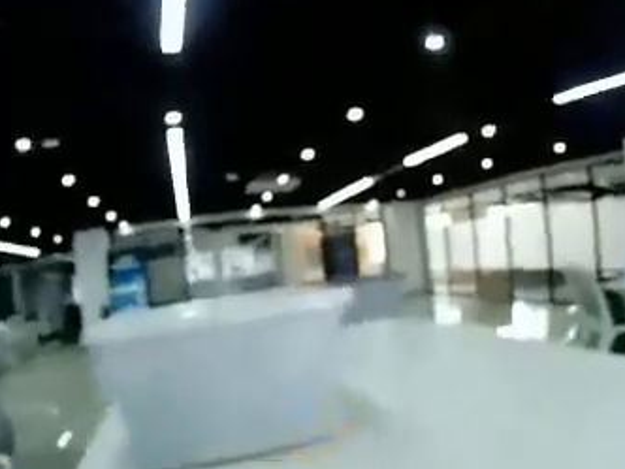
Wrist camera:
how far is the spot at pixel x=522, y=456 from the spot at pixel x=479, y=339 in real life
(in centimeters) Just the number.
75.4
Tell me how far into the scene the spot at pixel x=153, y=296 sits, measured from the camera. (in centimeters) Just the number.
611.7
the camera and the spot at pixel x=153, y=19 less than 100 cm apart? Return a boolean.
False
